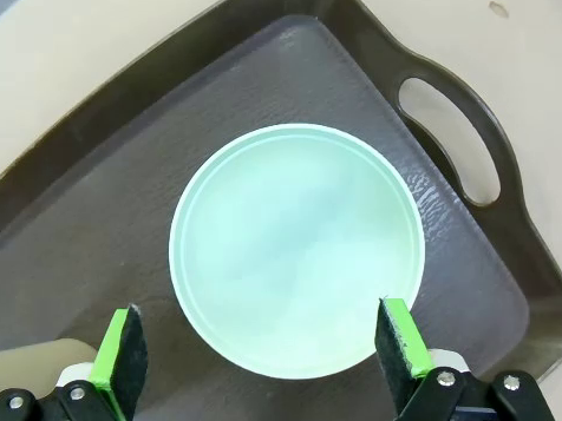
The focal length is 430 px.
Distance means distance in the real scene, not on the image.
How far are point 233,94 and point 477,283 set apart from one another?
0.603 ft

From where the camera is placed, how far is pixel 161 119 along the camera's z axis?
25.3 centimetres

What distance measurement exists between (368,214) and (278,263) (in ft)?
0.157

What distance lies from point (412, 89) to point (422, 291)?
0.121m

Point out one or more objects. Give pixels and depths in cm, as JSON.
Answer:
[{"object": "mint bowl", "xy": [295, 249], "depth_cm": 19.9}]

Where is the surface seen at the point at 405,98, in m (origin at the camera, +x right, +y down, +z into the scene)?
(0.075, -0.067, 0.245)

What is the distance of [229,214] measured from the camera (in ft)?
0.646

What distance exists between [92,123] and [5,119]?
0.093m

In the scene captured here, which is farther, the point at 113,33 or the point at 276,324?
the point at 113,33

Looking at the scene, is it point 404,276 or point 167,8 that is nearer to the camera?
point 404,276

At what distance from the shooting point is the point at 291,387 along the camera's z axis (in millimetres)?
233

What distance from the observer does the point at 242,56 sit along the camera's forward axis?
0.827 ft

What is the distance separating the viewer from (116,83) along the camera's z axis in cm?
23.3

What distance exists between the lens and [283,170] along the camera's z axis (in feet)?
0.638

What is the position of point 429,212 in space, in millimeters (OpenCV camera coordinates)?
(85, 2, 236)

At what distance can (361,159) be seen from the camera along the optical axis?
187 mm

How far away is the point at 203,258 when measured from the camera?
19.3 cm
